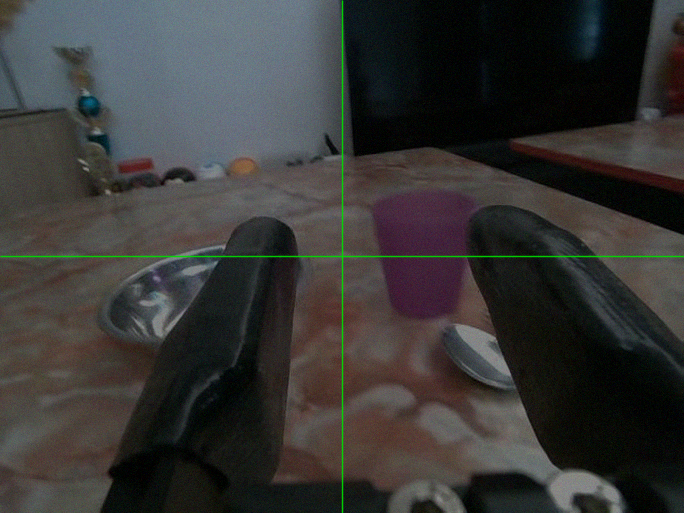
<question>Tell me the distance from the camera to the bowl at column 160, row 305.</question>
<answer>Approximately 31.8 centimeters</answer>
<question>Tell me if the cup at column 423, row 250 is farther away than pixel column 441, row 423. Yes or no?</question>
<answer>Yes</answer>
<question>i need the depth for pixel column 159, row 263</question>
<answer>Approximately 32.7 centimeters</answer>
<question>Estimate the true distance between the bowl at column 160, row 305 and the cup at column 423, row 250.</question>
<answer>Approximately 19.6 centimeters</answer>
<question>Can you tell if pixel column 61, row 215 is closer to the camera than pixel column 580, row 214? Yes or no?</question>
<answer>No</answer>
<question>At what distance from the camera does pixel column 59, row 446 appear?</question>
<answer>Approximately 23.5 centimeters</answer>
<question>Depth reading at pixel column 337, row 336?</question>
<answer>Approximately 31.3 centimeters</answer>
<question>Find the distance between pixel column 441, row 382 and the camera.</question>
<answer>Approximately 25.7 centimeters</answer>
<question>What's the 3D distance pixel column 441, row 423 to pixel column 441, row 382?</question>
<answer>Approximately 3.4 centimeters</answer>
